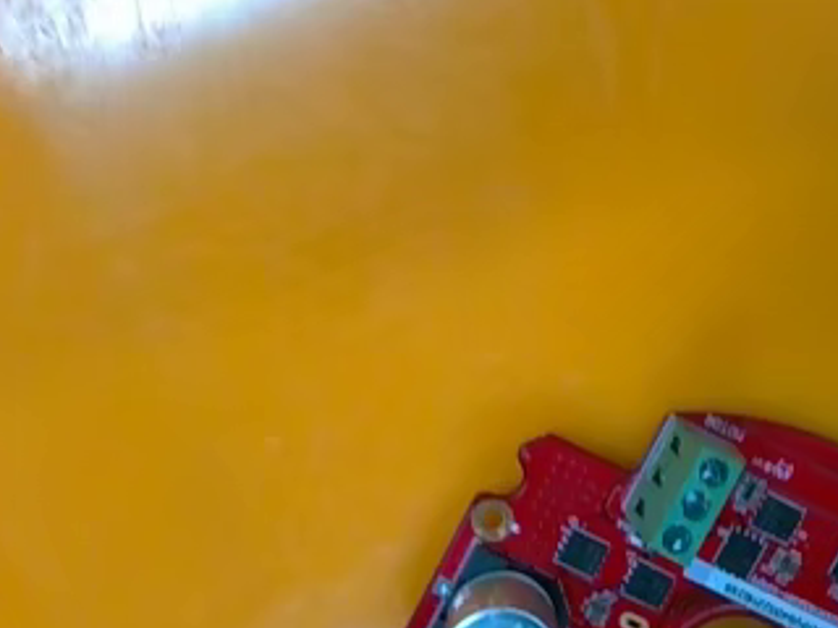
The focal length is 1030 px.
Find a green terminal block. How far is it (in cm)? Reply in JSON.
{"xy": [682, 485], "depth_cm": 14.5}
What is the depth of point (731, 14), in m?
0.14
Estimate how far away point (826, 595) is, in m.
0.15
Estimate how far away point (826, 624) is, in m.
0.15
